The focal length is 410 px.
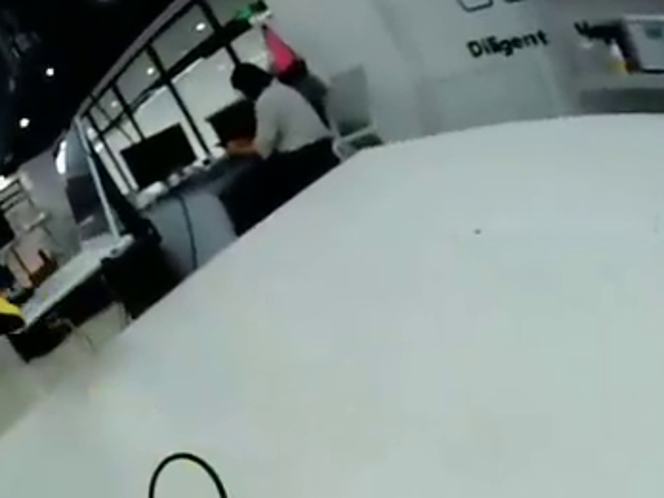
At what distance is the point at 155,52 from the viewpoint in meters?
3.639

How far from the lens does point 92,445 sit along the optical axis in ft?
1.037

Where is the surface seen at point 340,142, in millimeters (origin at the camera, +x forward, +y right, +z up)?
(2066, 63, 556)

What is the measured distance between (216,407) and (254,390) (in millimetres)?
38

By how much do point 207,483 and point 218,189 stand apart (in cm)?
191.4

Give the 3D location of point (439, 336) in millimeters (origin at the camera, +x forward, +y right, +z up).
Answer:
(316, 90, -67)

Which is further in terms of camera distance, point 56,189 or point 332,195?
point 56,189

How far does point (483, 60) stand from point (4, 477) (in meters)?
2.674

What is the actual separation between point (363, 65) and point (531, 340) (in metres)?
2.183

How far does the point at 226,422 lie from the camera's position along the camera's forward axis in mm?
301

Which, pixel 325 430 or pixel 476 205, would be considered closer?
pixel 325 430

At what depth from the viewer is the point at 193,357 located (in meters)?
0.419

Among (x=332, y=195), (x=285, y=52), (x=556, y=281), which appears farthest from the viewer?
(x=285, y=52)

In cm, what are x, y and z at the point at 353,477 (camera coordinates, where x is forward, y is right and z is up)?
(21.7, 2.0, -13.6)

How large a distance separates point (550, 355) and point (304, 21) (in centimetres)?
242.3

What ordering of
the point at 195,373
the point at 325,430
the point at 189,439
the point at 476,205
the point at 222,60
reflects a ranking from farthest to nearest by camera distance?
the point at 222,60
the point at 476,205
the point at 195,373
the point at 189,439
the point at 325,430

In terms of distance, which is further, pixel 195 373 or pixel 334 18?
pixel 334 18

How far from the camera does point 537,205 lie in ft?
1.539

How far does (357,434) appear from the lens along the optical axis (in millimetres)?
251

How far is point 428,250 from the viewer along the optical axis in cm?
45.9

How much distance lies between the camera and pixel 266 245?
2.252 feet

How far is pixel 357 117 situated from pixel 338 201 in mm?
1648

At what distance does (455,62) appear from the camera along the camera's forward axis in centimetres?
215.5
